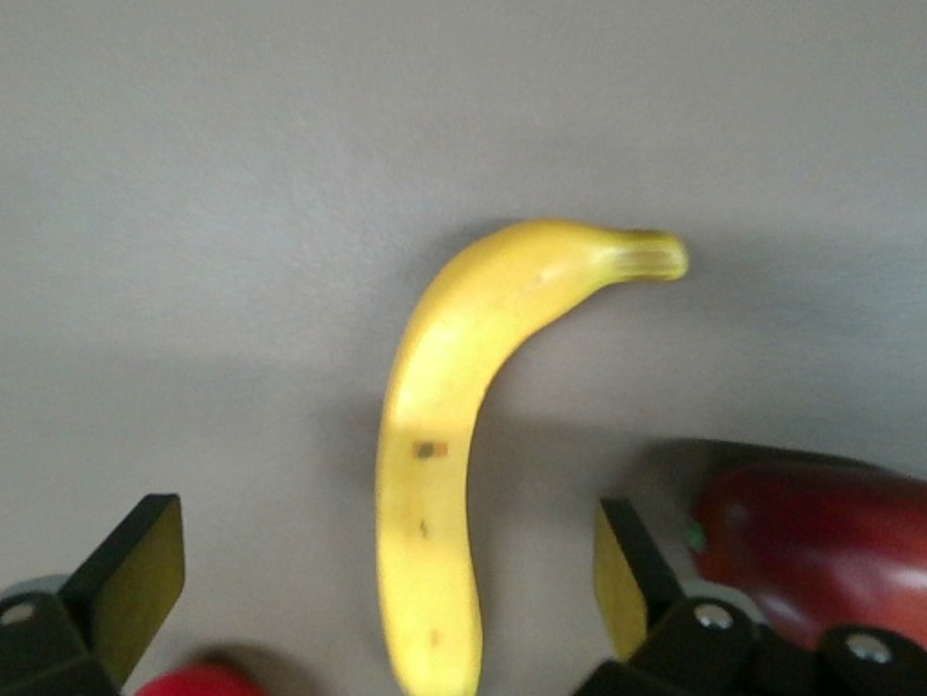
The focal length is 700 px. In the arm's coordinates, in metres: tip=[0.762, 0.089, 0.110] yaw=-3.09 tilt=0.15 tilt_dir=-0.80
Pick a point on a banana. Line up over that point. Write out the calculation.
Banana: pixel (436, 443)
Where the gripper would land: (423, 459)
Offset right in the picture ≈ 0.004 m
Offset up in the picture ≈ 0.005 m
Picture right, in the arm's axes = (cos(yaw), sin(yaw)) = (cos(-3.09), sin(-3.09)) = (-0.999, -0.052)
Picture up, in the arm's axes = (-sin(yaw), cos(yaw)) = (0.052, -0.999)
Move = offset right · picture right + offset up · picture up = 0.004 · (-0.999, -0.052) + 0.005 · (0.052, -0.999) = (-0.004, -0.005) m
Goal = tip + move = (0.762, 0.089) + (-0.004, -0.005) = (0.758, 0.084) m
Distance to move = √((-0.004)² + (-0.005)²) = 0.006 m
Lined up already (within 0.02 m)? 0.006 < 0.02, so yes
